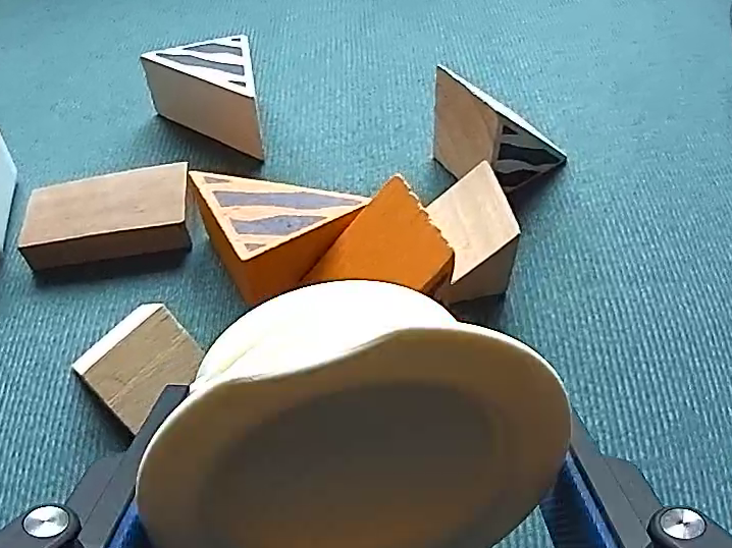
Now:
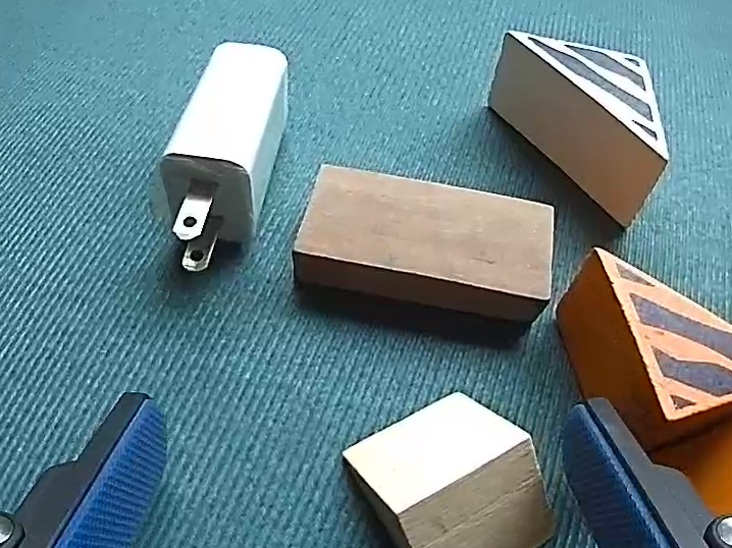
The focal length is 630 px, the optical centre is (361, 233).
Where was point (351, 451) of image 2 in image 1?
[76, 363]
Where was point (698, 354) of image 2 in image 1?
[268, 213]
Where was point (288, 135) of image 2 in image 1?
[21, 180]
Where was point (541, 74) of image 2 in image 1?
[169, 76]
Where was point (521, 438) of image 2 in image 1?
[156, 307]
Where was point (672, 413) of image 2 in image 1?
[246, 255]
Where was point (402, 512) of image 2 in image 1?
[94, 383]
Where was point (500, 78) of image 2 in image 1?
[152, 89]
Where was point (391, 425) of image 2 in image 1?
[101, 338]
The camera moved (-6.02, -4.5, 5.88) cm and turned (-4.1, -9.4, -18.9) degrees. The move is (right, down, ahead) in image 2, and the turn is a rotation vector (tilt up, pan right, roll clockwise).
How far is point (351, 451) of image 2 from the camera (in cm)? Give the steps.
In image 1: (76, 363)
Lens distortion: too large to triangulate
Depth ≈ 12.5 cm
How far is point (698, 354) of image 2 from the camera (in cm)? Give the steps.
In image 1: (268, 213)
Lens distortion: too large to triangulate
Depth ≈ 11.2 cm
